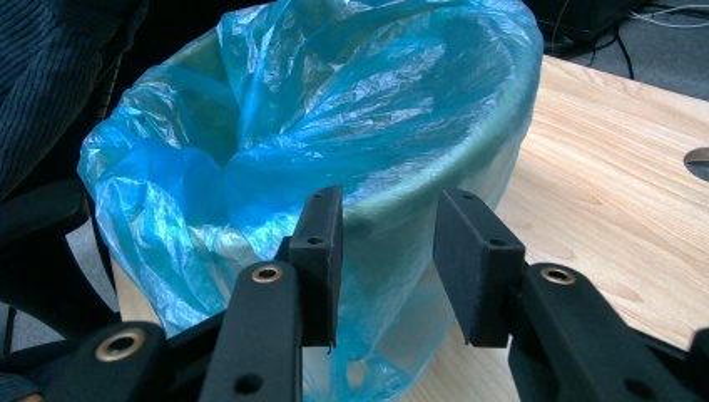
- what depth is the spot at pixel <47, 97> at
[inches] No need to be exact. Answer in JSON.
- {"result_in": 10}
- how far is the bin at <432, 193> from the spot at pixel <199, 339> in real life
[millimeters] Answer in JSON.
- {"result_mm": 68}
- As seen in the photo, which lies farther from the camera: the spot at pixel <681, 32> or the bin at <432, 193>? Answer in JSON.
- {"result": "spot at pixel <681, 32>"}
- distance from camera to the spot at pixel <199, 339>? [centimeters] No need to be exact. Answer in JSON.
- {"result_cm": 7}
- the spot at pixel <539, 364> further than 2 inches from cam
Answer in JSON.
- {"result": true}
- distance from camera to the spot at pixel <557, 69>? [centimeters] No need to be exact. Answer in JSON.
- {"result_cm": 47}
